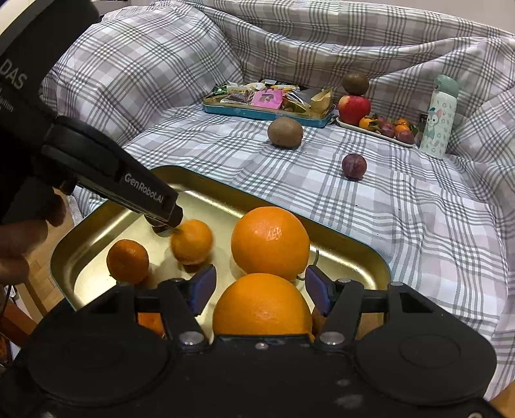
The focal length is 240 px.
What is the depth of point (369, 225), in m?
0.258
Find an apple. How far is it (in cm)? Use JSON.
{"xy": [353, 108], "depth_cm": 47.2}
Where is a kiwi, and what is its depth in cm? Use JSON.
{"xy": [354, 83], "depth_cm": 45.0}
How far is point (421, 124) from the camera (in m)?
0.472
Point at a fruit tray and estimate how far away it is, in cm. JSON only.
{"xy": [77, 263], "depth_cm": 20.3}
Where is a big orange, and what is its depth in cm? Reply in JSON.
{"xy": [269, 241], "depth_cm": 19.5}
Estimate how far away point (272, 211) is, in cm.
21.5
